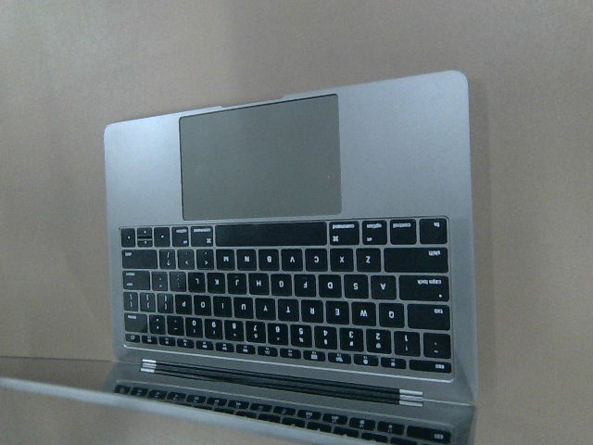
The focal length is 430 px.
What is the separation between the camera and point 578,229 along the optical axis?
25.5 cm

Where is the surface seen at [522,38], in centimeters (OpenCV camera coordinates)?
(13.8, -11.2, 26.3)

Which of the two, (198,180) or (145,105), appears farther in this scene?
(145,105)

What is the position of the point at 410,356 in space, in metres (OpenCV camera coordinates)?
(0.076, 0.091, 0.289)

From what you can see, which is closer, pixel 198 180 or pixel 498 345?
pixel 498 345

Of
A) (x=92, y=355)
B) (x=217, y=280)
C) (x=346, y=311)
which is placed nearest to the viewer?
(x=346, y=311)

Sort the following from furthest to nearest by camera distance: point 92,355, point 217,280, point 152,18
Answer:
point 92,355 → point 152,18 → point 217,280

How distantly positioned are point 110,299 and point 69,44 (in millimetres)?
249

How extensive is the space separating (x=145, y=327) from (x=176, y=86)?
210 millimetres

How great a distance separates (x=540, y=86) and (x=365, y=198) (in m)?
0.13

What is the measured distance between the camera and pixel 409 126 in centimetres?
28.6

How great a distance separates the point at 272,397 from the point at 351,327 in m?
0.09

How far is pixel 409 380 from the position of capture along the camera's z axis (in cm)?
29.0

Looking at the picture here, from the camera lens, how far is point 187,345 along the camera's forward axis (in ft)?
1.18

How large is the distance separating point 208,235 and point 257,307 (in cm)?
7.0

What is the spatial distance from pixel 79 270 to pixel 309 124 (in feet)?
0.89

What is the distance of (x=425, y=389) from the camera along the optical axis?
0.29m

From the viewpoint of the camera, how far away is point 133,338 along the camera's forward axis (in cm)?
38.1

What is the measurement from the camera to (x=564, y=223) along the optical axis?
25.8cm

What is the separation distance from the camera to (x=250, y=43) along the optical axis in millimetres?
336

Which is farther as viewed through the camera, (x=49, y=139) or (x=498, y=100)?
(x=49, y=139)

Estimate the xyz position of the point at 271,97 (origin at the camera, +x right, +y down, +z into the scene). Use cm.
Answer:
(-2.0, -9.5, 33.0)

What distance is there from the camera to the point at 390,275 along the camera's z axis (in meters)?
0.29
